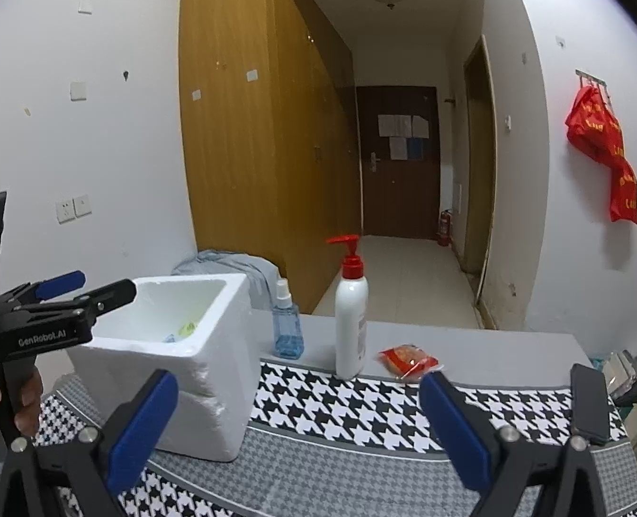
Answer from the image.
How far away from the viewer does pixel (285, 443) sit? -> 28.4 centimetres.
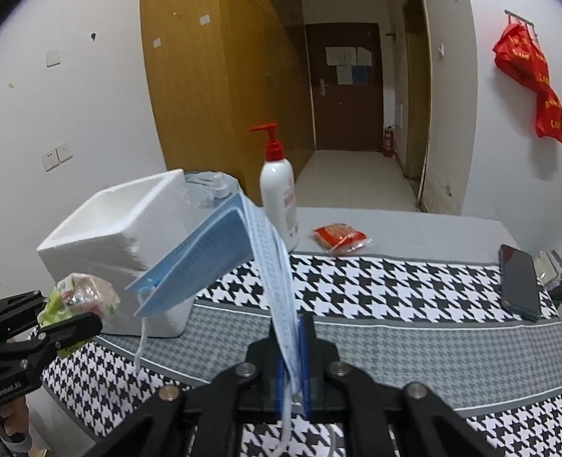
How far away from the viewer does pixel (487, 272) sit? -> 29.3 centimetres.
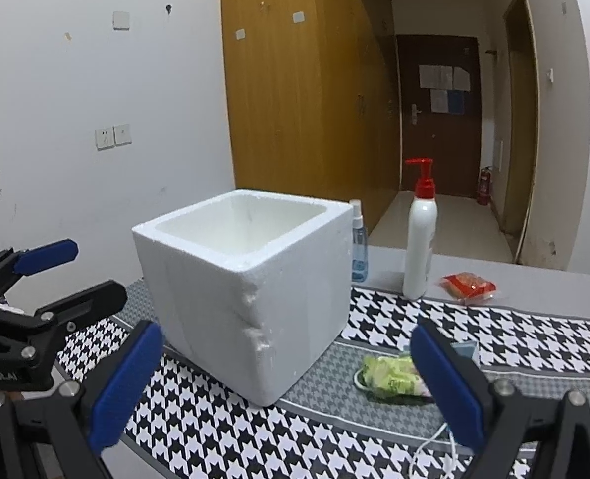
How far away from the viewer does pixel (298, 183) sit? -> 160.0 centimetres.
